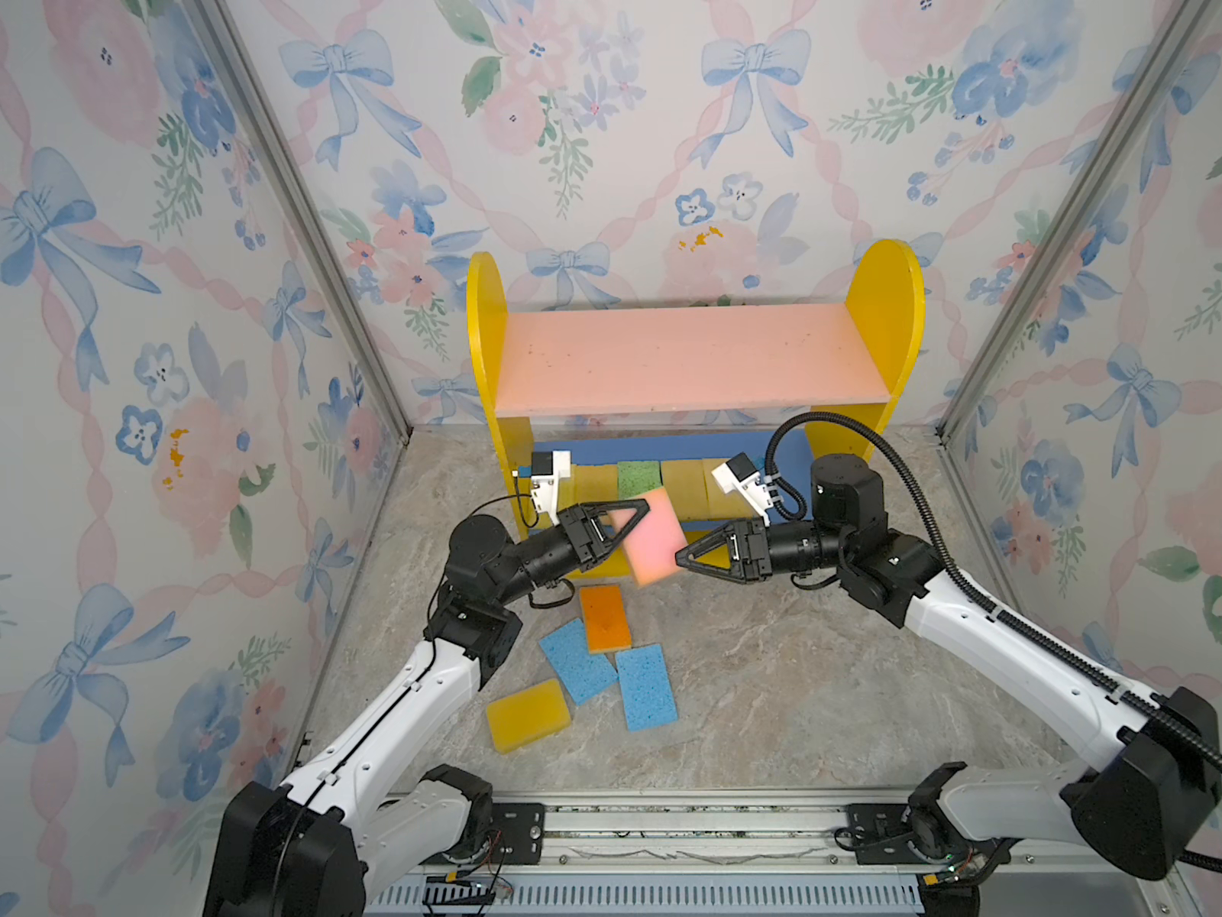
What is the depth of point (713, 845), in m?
0.753
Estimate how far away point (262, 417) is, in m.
0.811
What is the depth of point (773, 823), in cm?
77.7
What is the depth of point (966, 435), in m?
1.217
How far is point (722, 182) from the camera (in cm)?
88.7
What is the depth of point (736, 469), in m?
0.658
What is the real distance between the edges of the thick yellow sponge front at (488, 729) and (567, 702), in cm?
11.7
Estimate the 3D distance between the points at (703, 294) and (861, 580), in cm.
65.0
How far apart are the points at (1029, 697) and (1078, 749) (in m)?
0.045
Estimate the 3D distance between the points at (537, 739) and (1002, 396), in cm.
103.4
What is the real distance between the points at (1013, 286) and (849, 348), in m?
0.473
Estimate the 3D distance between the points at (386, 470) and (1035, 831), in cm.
119.4
